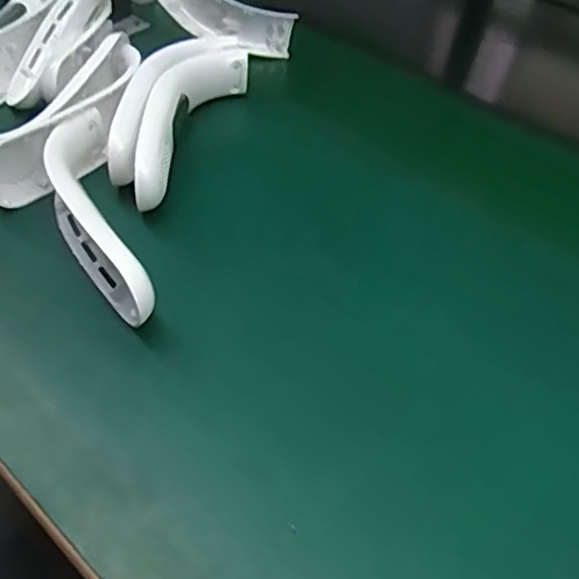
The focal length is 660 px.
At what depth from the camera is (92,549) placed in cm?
31.2

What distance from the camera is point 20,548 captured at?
1.033 m

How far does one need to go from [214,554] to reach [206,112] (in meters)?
0.388

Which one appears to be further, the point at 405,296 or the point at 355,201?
the point at 355,201

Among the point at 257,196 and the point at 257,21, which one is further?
the point at 257,21

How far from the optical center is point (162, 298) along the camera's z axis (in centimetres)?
43.2

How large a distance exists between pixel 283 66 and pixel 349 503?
0.488m

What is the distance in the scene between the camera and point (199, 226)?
49.9 centimetres

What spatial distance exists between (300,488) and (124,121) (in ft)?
0.974

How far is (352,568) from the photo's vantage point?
0.329 m

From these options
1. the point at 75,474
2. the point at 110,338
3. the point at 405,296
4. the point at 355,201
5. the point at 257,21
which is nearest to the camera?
the point at 75,474

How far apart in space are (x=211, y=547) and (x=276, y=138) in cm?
39.0

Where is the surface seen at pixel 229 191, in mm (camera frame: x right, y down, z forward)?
(-50, -79, 536)

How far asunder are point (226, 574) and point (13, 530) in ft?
2.941

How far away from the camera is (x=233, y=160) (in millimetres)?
559

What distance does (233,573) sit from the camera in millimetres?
313

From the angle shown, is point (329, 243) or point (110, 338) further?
point (329, 243)

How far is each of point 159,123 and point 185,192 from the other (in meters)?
0.055

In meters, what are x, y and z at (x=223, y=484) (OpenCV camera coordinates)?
(-0.036, 0.106, 0.351)

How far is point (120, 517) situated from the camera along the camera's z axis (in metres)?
0.326

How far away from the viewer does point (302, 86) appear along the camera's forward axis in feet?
2.291

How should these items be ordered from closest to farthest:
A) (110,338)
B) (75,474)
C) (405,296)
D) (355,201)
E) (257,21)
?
(75,474), (110,338), (405,296), (355,201), (257,21)

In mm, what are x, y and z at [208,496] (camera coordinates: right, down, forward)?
(-43, 111, 342)
